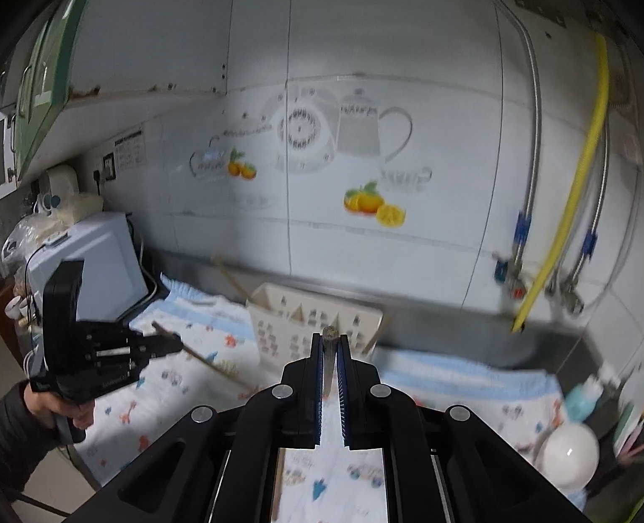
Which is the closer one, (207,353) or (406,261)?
(406,261)

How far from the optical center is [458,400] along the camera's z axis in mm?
350

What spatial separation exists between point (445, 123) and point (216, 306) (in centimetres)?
57.1

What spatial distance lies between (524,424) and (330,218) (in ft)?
1.66

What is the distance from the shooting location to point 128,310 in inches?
21.38

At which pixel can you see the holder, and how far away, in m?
(285, 323), 0.344 m

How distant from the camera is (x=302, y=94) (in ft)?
1.13

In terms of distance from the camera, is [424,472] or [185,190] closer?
[424,472]

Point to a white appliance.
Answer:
[97, 265]

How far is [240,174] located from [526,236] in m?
0.49

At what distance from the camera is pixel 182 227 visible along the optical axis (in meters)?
0.56

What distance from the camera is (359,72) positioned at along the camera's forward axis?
0.996ft

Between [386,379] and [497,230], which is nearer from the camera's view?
[497,230]

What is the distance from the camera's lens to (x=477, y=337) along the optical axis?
0.40 meters

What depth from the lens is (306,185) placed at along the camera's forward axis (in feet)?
1.36

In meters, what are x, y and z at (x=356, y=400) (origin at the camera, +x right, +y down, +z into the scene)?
(0.011, 0.045, 0.074)

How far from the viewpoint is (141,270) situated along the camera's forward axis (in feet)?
1.94

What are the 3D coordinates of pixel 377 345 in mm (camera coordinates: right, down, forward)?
(106, 159, 468)

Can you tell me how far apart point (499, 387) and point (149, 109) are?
0.96m
